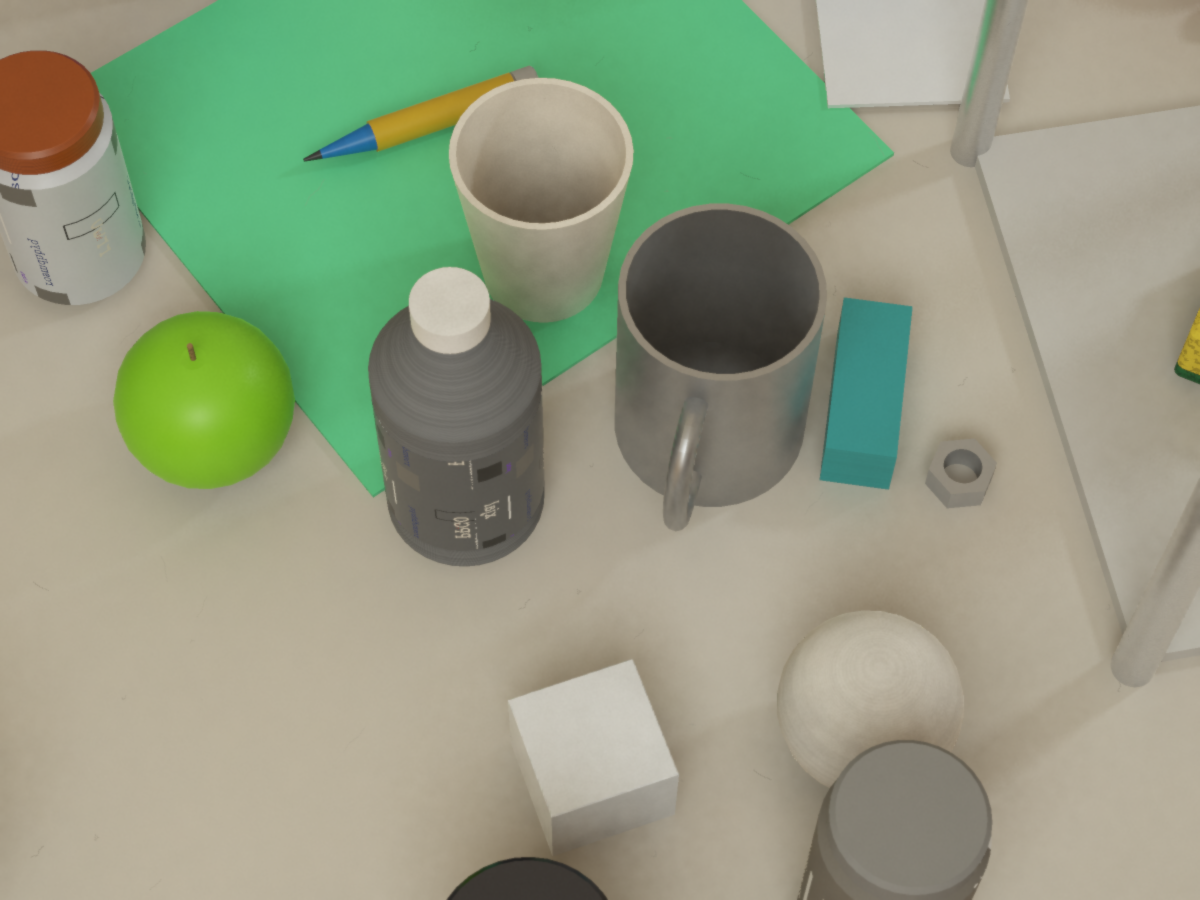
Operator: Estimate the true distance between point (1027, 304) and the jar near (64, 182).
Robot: Roughly 42.2 cm
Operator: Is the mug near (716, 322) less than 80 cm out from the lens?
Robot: No
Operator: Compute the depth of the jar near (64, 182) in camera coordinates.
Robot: Roughly 100.5 cm
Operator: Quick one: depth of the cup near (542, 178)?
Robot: Roughly 108.2 cm
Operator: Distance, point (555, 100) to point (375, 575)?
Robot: Roughly 21.7 cm
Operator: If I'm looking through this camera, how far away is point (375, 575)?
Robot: Roughly 102.8 cm
